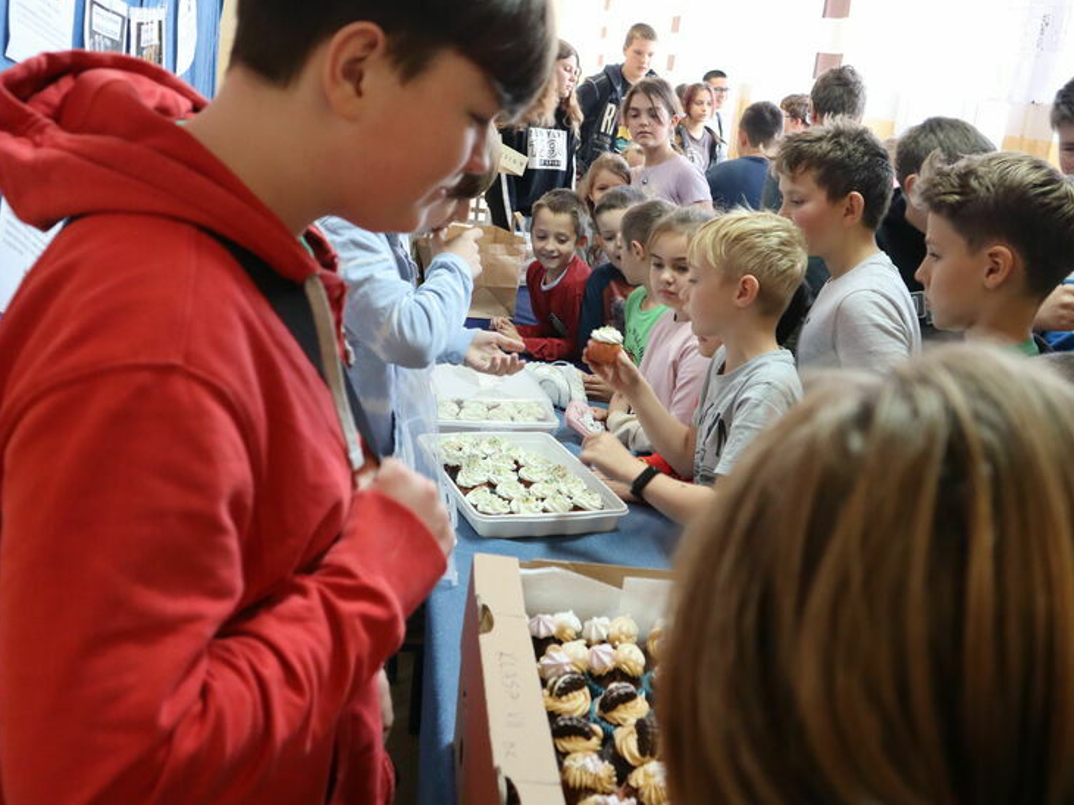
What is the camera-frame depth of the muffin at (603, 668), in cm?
155.0
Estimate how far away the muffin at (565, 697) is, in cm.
147.3
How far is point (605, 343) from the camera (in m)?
2.080
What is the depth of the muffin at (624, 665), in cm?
155.9
